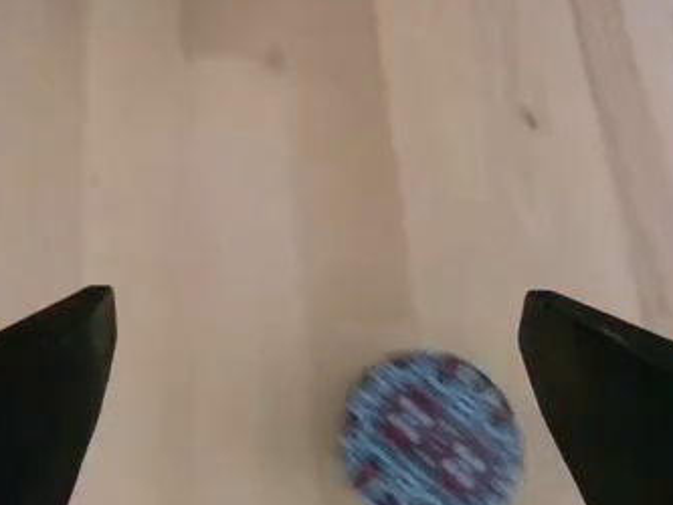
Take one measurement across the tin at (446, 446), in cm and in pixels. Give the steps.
True size ≈ 6.3 cm
Opposite edges: (340, 446), (522, 446)
Apparent size = 522 − 340 = 182 px
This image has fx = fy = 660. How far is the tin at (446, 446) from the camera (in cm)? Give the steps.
Depth = focal length × true size / apparent size = 660 × 6.3 / 182 = 22.8 cm
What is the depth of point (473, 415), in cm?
22.8
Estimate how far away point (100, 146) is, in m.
0.307
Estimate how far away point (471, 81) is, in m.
0.311
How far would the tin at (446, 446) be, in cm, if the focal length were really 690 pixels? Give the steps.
Depth = focal length × true size / apparent size = 690 × 6.3 / 182 = 23.9 cm
